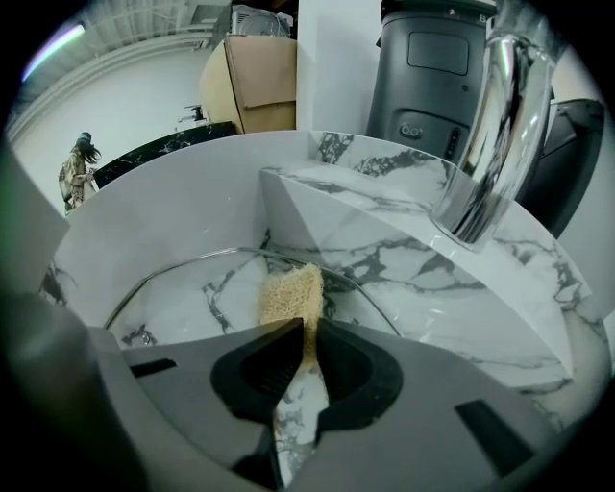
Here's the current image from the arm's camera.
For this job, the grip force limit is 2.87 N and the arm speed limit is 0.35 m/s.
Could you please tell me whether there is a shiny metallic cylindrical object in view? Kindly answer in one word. Yes
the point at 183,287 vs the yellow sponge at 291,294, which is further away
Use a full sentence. Comparing how far the point at 183,287 and the yellow sponge at 291,294 are from the camera, the farther is the point at 183,287.
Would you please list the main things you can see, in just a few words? Sponge, marbled basin, chrome tube, cardboard box, gripper jaws
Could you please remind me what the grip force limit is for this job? The grip force limit is 2.87 N.
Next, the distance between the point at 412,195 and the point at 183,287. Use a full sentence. The estimated distance from the point at 183,287 to the point at 412,195 is 11.2 inches.
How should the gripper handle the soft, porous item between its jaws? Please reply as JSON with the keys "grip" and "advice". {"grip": "gentle", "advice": "Close the jaws just enough to hold it without crushing it, then lift slowly."}
